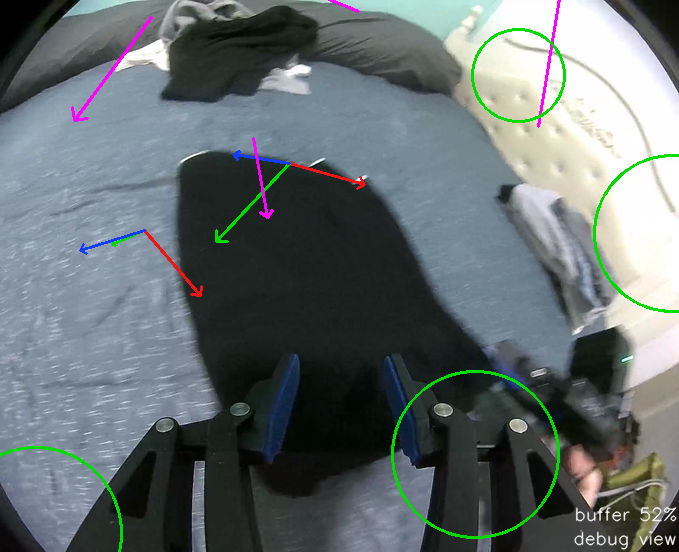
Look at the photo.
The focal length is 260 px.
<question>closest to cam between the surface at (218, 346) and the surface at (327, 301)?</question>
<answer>Between the surface at (218, 346) and the surface at (327, 301), the one that comes first in depth is the surface at (218, 346).</answer>
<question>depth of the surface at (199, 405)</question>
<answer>The surface at (199, 405) appears at a camera distance of 17.2 centimeters.</answer>
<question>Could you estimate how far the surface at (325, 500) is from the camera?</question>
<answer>Measured from the camera, the surface at (325, 500) is 16.5 centimeters away.</answer>
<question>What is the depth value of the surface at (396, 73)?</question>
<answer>Looking through the camera, the surface at (396, 73) is about 63.0 centimeters away.</answer>
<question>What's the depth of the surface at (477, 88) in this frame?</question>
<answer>From where the picture was taken, the surface at (477, 88) is about 68.4 centimeters away.</answer>
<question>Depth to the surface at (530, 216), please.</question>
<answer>From the viewpoint of this photo, the surface at (530, 216) is 43.8 centimeters away.</answer>
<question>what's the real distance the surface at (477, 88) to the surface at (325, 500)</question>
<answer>The surface at (325, 500) lies at a distance from the surface at (477, 88) of about 122.9 centimeters.</answer>
